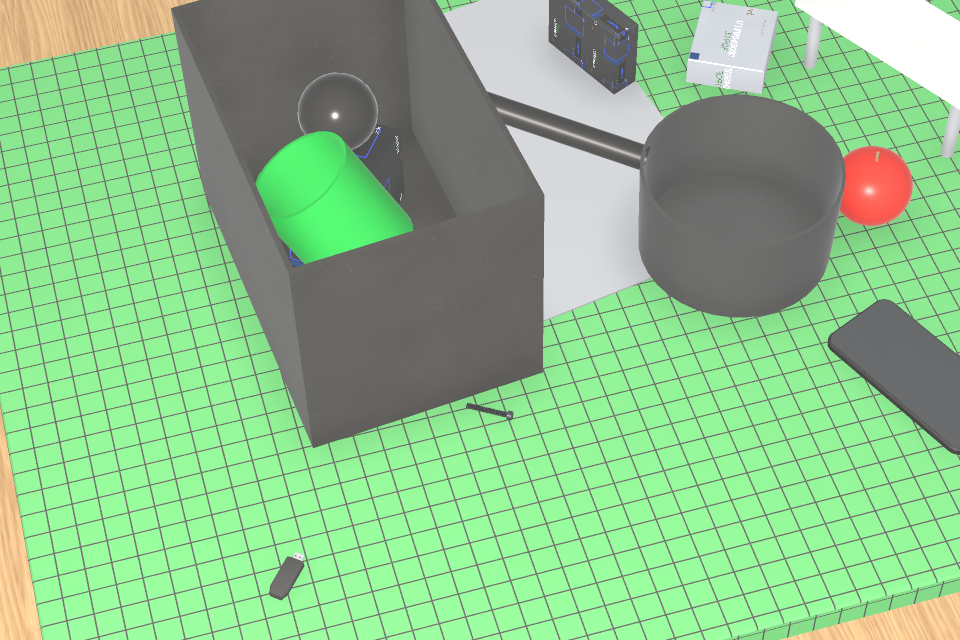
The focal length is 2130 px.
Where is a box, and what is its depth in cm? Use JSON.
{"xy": [732, 47], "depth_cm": 194.2}
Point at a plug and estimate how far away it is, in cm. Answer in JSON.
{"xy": [286, 576], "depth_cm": 162.6}
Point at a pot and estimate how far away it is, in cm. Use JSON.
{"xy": [722, 195], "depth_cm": 186.2}
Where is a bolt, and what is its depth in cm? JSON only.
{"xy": [491, 411], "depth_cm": 172.2}
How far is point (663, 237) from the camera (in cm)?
175.0
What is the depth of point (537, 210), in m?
1.589
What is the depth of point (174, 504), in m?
1.679
